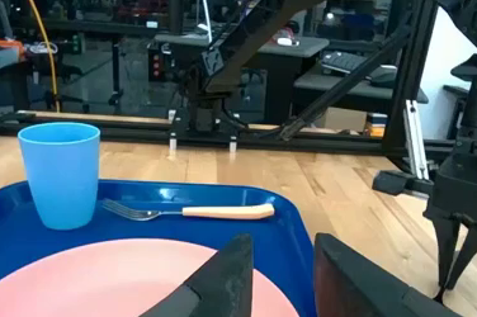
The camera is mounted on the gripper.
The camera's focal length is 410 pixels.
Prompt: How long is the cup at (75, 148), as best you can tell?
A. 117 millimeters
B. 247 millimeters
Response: A.

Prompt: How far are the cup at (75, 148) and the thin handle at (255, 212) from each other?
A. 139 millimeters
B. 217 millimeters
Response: B.

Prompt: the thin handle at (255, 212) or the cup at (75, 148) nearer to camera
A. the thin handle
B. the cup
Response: B.

